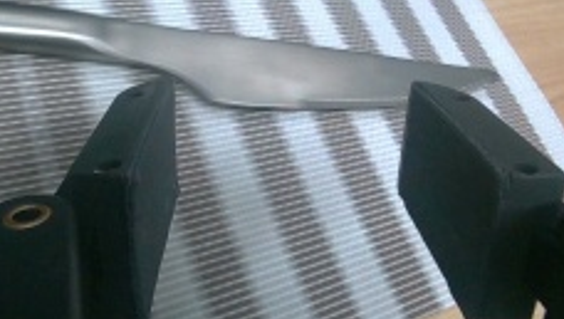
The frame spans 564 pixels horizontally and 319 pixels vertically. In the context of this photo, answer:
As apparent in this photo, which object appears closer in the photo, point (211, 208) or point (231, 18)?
point (211, 208)

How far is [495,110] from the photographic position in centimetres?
17.8

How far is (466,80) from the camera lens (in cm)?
17.6

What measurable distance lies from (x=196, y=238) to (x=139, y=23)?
57mm

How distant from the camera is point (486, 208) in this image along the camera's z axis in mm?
79

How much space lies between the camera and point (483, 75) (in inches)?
7.11

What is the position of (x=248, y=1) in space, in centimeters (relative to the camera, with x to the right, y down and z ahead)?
(-1.0, -4.6, 15.3)

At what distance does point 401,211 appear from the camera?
5.70 inches

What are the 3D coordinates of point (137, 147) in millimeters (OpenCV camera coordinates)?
(-21, -2, 75)

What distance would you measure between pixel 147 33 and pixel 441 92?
75 mm

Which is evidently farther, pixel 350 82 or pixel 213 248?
pixel 350 82

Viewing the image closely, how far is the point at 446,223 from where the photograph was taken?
0.090m

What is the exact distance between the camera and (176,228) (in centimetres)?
11.7

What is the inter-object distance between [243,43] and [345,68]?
0.031 m

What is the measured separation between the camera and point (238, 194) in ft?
0.416

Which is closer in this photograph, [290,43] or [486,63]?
[290,43]

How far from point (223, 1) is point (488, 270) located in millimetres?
103

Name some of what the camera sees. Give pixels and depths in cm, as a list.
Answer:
- table knife [90,38]: 12.5 cm
